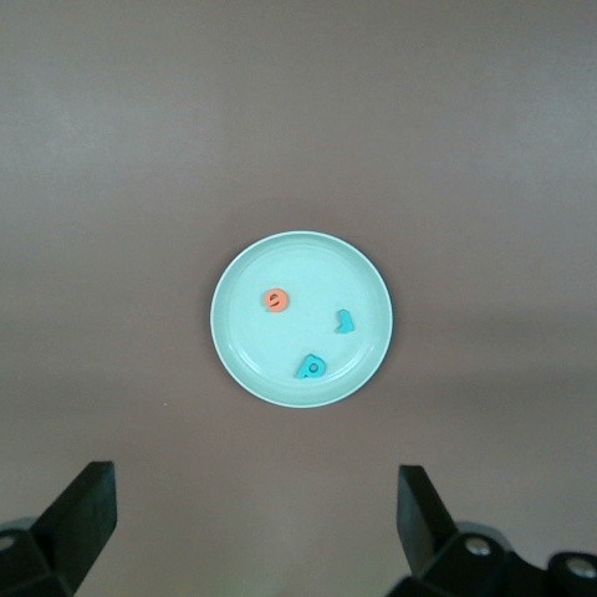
- How far back from the lens is the blue plate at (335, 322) (cm)? Roughly is fine. Digits only.
= 54
- Where is the blue plate left-right relative to the gripper fingers, and how far (cm)? Roughly is fine. Digits only. Positive means right.
= 6
